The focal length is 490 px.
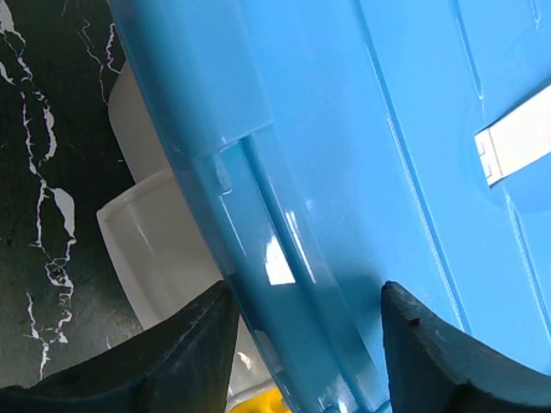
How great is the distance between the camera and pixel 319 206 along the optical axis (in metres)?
0.134

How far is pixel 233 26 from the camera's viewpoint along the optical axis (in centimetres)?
12.0

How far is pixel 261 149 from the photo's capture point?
12.3 centimetres

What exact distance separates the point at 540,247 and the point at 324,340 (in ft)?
0.346

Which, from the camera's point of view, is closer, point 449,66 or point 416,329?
point 416,329

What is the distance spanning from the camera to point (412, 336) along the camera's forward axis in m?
0.099

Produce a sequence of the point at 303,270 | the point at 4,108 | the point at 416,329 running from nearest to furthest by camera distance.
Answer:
the point at 416,329, the point at 303,270, the point at 4,108

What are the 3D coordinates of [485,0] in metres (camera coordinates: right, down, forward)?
(0.074, -0.072, 0.167)

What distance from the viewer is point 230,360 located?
13.5cm

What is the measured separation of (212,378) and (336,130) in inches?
2.92

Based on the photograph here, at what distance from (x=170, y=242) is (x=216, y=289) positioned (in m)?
0.026

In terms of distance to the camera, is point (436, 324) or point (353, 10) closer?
point (436, 324)

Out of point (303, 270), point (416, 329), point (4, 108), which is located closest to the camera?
point (416, 329)

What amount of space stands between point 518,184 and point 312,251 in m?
0.095

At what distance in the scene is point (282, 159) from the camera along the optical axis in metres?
0.127

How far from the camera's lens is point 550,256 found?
0.185m

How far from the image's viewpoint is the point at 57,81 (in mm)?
270

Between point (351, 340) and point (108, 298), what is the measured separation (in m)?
0.186

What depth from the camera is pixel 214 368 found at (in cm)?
11.3

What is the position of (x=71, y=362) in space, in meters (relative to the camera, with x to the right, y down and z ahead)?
(-0.113, 0.087, 0.271)

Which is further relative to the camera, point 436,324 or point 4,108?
point 4,108

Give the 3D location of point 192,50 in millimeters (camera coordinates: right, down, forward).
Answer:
(-19, -36, 115)

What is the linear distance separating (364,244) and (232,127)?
53 millimetres
